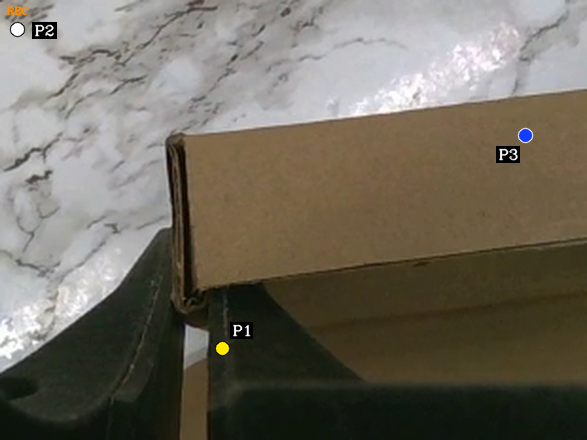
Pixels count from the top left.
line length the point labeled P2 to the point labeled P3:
14 centimetres
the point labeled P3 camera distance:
11 centimetres
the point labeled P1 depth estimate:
9 centimetres
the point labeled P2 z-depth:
19 centimetres
